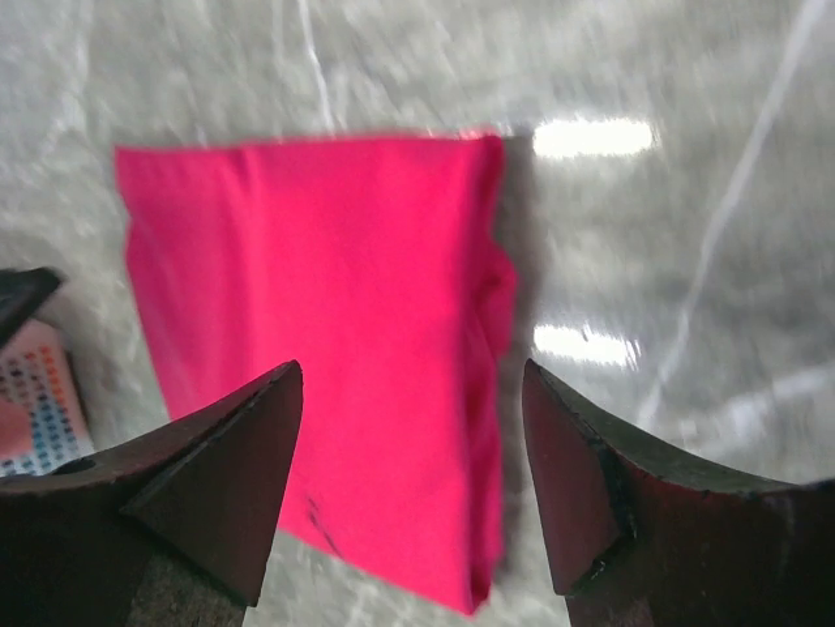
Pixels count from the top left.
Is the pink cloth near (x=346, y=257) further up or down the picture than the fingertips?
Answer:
up
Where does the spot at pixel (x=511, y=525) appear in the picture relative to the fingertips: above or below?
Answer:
below
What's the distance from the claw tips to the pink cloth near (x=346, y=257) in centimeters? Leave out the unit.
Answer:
8.4
